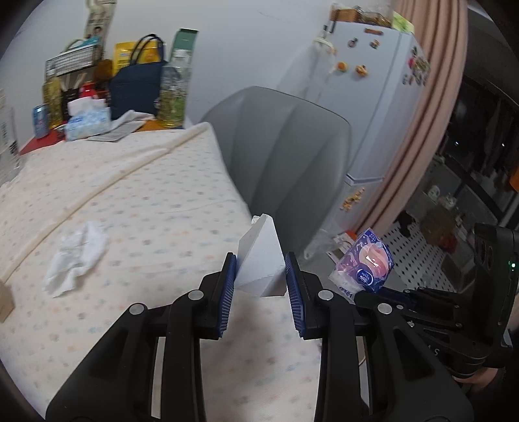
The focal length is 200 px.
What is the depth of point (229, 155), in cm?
60.8
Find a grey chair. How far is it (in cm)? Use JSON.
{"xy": [285, 153], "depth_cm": 54.2}
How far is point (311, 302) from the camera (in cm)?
7.5
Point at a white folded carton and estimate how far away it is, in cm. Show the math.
Pixel: (259, 260)
Edge pixels: (237, 257), (283, 254)
Apparent span = √((283 - 237)² + (257 - 254)²) = 46 px
True span ≈ 3.1 cm
Distance = focal length · true span / apparent span = 200 · 3.1 / 46 = 13.5 cm
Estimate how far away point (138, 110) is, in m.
0.472
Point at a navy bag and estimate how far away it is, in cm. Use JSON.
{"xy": [136, 88], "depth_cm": 42.8}
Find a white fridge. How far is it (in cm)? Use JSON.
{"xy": [373, 107], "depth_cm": 72.7}
